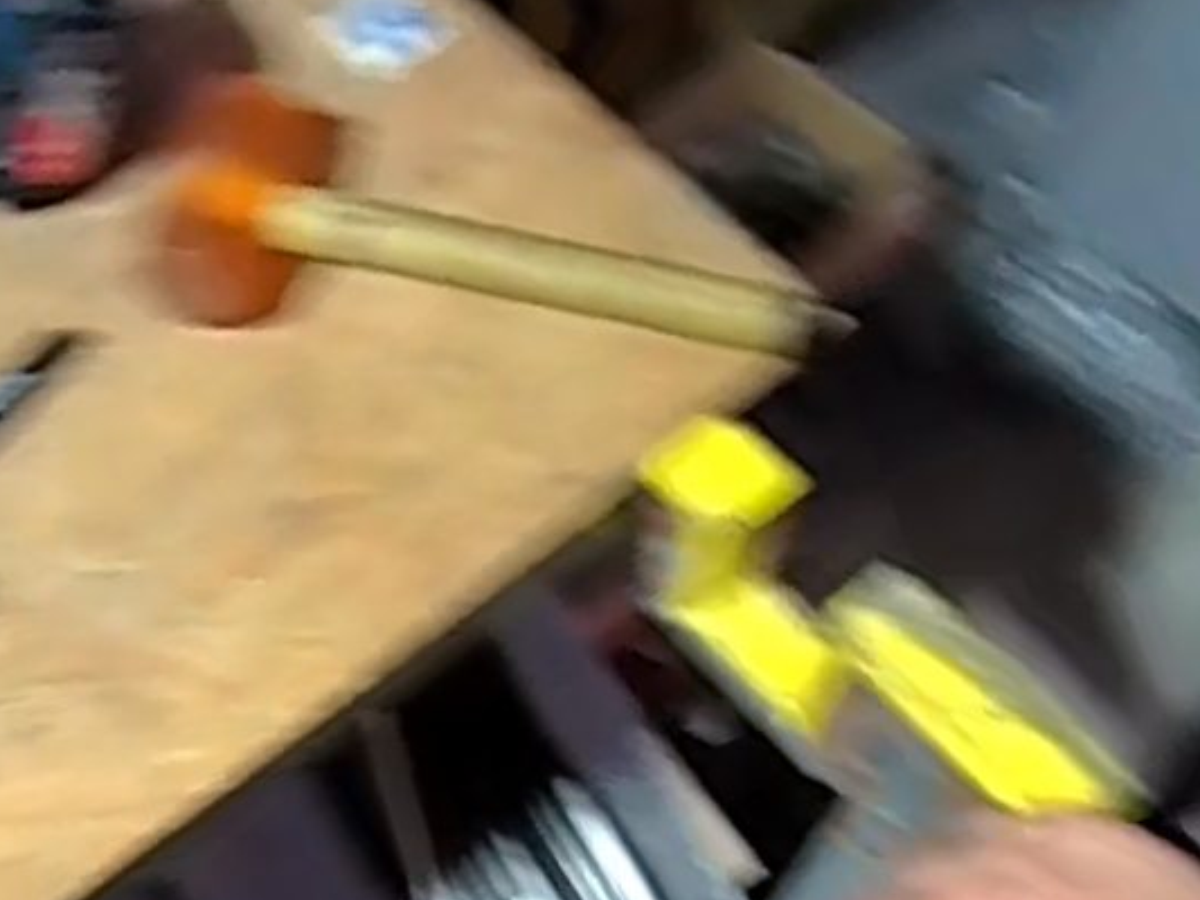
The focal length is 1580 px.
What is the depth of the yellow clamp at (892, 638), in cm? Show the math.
Edge pixels: (690, 421), (1135, 813)
True span: about 26.5 cm
Apparent span = sqrt((1135 - 690)^2 + (813 - 421)^2) = 593 px
Depth = focal length * true span / apparent span = 1580 * 26.5 / 593 = 70.6 cm
